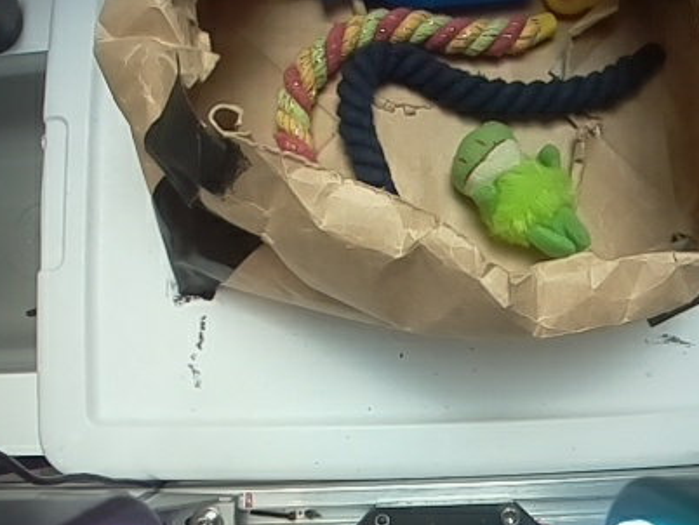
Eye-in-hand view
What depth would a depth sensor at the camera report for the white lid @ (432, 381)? ~11.4 inches
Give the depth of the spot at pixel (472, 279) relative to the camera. ~7.1 inches
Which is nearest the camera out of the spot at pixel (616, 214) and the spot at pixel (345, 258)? the spot at pixel (345, 258)
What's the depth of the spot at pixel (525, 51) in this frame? ~12.4 inches
